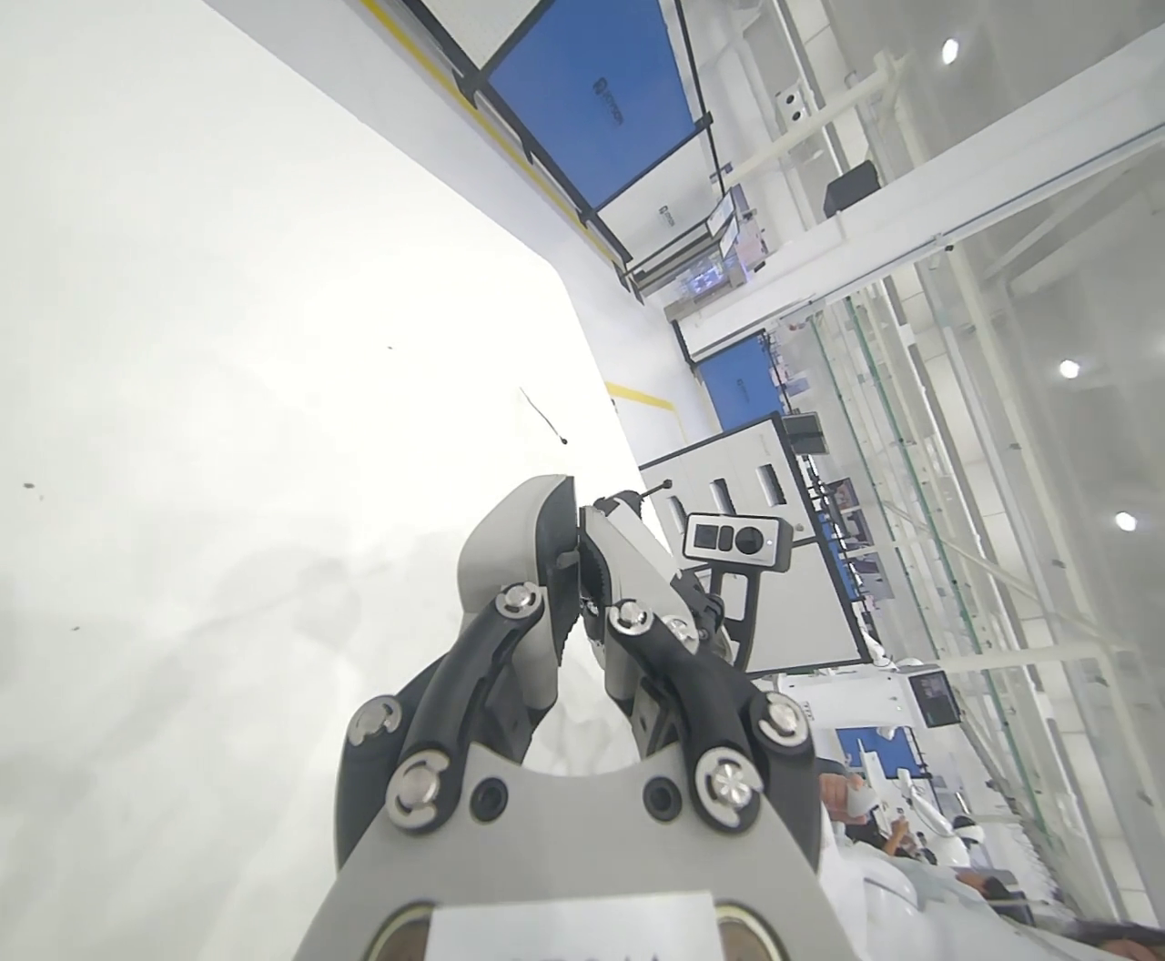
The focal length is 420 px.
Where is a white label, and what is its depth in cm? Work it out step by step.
Location: (644, 925)
Opposite edges: (430, 926), (715, 926)
Size in the image = 715 - 430 = 285 px
Physical size: about 3.4 cm
Distance from the camera = focal length * physical size / size in the image = 420 * 3.4 / 285 = 5.0 cm
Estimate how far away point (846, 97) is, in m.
2.798
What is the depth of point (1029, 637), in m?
3.416
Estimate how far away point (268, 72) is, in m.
0.279
